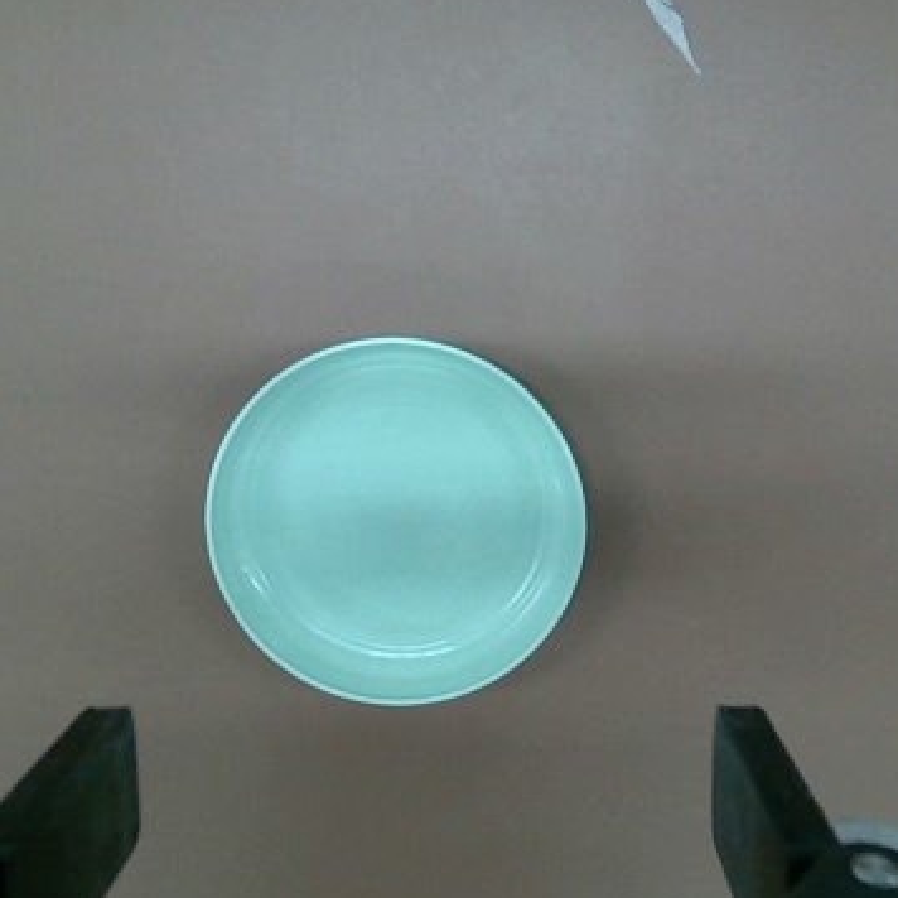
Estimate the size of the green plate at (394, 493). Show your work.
Physical size: about 19.6 cm
Edges: (208, 522), (583, 522)
Size in the image = 583 - 208 = 375 px
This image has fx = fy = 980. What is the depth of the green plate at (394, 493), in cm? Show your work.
Depth = focal length * physical size / size in the image = 980 * 19.6 / 375 = 51.2 cm
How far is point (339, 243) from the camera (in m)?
0.51
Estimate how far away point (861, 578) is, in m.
0.54
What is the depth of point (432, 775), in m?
0.55
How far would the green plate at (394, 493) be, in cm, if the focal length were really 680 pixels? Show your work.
Depth = focal length * physical size / size in the image = 680 * 19.6 / 375 = 35.5 cm
